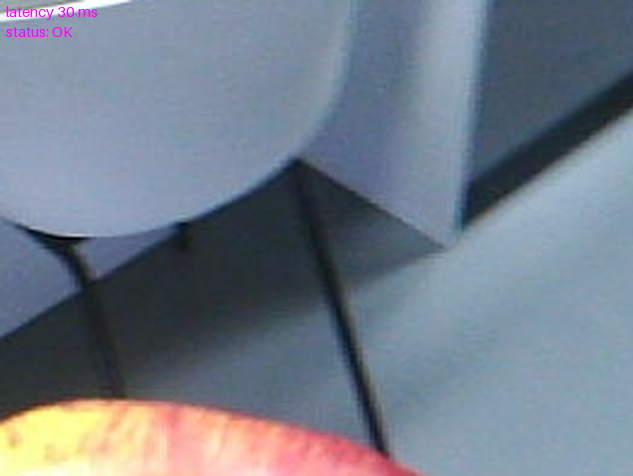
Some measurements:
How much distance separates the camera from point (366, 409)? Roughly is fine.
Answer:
5 feet.
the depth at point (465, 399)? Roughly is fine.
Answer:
5 feet.
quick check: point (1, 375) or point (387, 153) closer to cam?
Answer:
Point (1, 375).
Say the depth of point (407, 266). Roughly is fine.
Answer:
6 feet.
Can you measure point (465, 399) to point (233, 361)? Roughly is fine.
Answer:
1 foot.
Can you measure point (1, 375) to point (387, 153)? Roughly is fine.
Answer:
2 feet.
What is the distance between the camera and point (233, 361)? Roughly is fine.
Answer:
5 feet.
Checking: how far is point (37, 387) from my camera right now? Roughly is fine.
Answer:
5 feet.
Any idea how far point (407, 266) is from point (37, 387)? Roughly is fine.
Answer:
2 feet.
